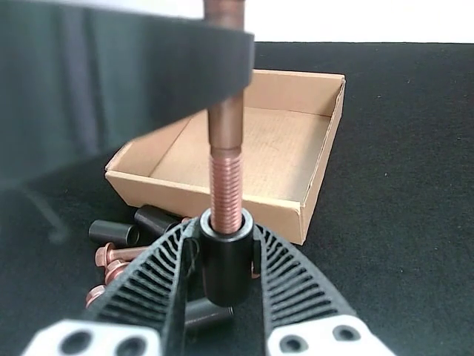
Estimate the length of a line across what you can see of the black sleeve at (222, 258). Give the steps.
True size ≈ 1.8 cm
Edge pixels: (201, 258), (252, 258)
Size in the image = 252 − 201 = 51 px
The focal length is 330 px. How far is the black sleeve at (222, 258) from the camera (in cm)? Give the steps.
Distance from the camera = focal length × true size ÷ size in the image = 330 × 1.8 ÷ 51 = 11.6 cm
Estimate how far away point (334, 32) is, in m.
0.438
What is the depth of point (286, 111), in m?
0.346
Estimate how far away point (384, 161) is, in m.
0.285
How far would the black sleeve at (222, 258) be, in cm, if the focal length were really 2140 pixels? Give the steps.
Distance from the camera = focal length × true size ÷ size in the image = 2140 × 1.8 ÷ 51 = 75.5 cm
